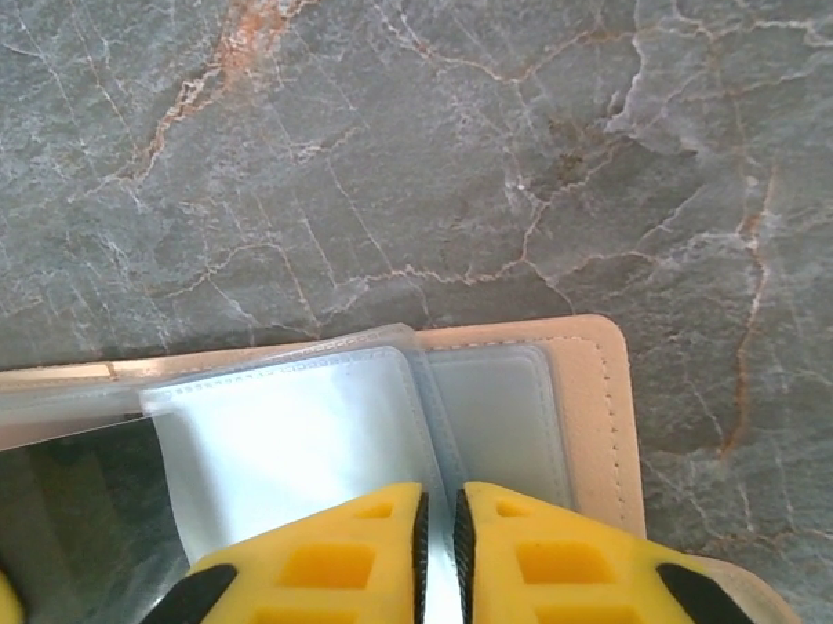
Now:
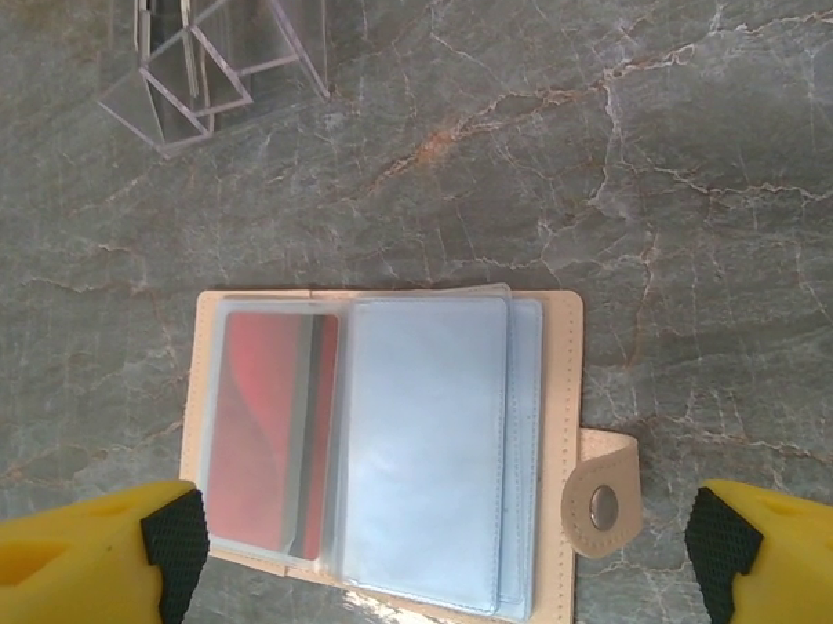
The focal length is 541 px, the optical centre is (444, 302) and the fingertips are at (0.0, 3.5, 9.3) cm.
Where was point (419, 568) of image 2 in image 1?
out of view
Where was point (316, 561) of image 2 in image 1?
out of view
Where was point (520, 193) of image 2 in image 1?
[455, 122]
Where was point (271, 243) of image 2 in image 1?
[10, 277]
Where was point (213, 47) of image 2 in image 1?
out of view
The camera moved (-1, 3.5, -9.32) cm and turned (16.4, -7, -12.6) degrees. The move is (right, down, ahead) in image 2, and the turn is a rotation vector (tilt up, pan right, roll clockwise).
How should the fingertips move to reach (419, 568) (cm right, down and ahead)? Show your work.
Match in image 1: out of view, so can't triangulate
Depth by eye ≈ 17.0 cm
Right of the camera = (x − centre x) × depth / focal length = (419 − 444) × 17.0 / 541 = -0.8 cm
Down from the camera = (y − centre y) × depth / focal length = (568 − 302) × 17.0 / 541 = 8.4 cm
Offset = (right, down, depth) − fingertips = (-0.8, 8.4, 17.0) − (0.0, 3.5, 9.3) = (-0.8, 4.9, 7.7) cm
Between the fingers? no
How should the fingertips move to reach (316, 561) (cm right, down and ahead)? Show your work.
Match in image 1: out of view, so can't triangulate
Depth by eye ≈ 18.5 cm
Right of the camera = (x − centre x) × depth / focal length = (316 − 444) × 18.5 / 541 = -4.4 cm
Down from the camera = (y − centre y) × depth / focal length = (561 − 302) × 18.5 / 541 = 8.9 cm
Offset = (right, down, depth) − fingertips = (-4.4, 8.9, 18.5) − (0.0, 3.5, 9.3) = (-4.4, 5.4, 9.2) cm
Between the fingers? no
